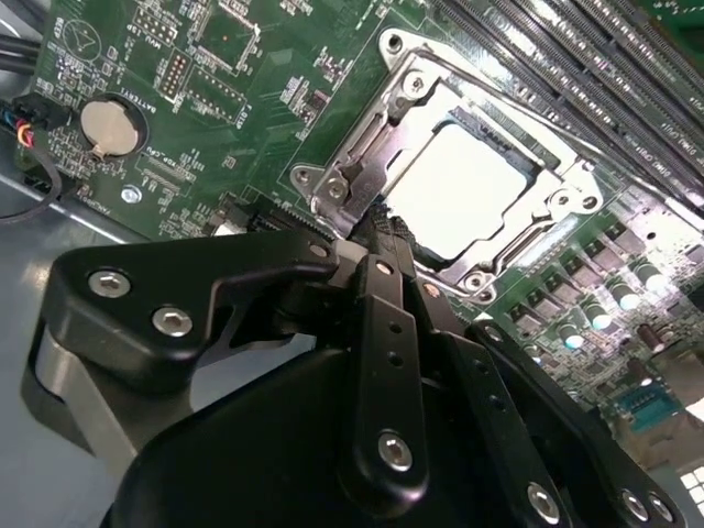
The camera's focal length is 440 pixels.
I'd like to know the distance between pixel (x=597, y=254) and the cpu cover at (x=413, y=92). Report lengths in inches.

3.8 inches

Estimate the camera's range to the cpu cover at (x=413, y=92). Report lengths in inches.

5.5 inches

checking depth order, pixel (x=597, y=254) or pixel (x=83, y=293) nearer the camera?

pixel (x=83, y=293)

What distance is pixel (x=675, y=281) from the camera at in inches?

7.2 inches

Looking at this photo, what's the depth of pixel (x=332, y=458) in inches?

2.6 inches

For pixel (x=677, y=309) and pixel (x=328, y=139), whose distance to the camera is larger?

pixel (x=677, y=309)

